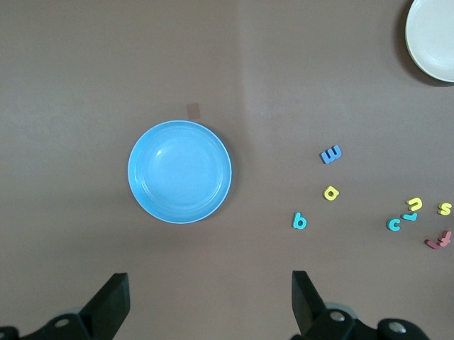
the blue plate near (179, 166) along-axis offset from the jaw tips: 15.1 in.
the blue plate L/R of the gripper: Left.
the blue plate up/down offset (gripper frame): 1.7 in up.
